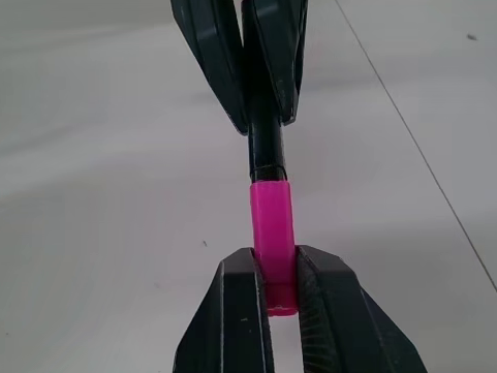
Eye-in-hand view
If y grows downward from the top of the photo, does the black barrel have a bigger y than the pink cap at column 271, row 230?

no

If y increases upward from the bottom of the image, is the y of the pink cap at column 271, row 230 minus the y of the black barrel positive or negative?

negative

